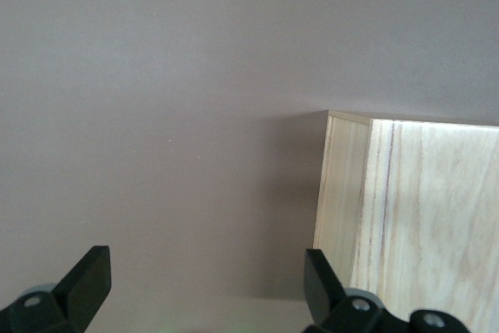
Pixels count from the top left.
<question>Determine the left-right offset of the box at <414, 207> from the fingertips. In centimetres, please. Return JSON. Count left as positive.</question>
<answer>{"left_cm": -26.6}</answer>
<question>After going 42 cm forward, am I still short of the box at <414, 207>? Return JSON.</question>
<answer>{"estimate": false}</answer>
